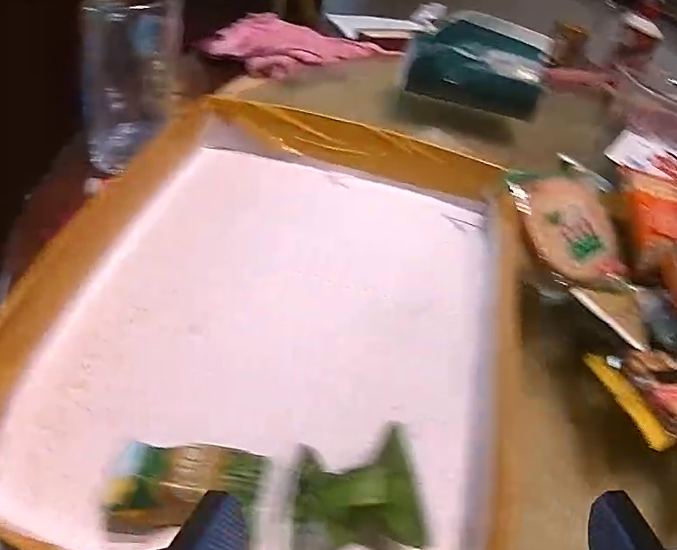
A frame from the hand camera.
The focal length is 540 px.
> Which sits further from the lens, the spot at pixel (293, 389) or the spot at pixel (599, 239)? Answer in a sentence.
Of the spot at pixel (599, 239) and the spot at pixel (293, 389), the camera is farther from the spot at pixel (599, 239).
> Along the viewing direction, how far away is the spot at pixel (428, 378)? Answer in a sentence.
The scene depth at the spot at pixel (428, 378) is 27 centimeters.
> In this picture, how far from the camera is the spot at pixel (237, 261)? Answer in a sentence.
From the viewpoint of this photo, the spot at pixel (237, 261) is 31 centimeters away.
> Estimate the distance that separates the spot at pixel (599, 239) and the spot at pixel (454, 310). Answer in a sentence.
The 3D distance between the spot at pixel (599, 239) and the spot at pixel (454, 310) comes to 12 centimeters.
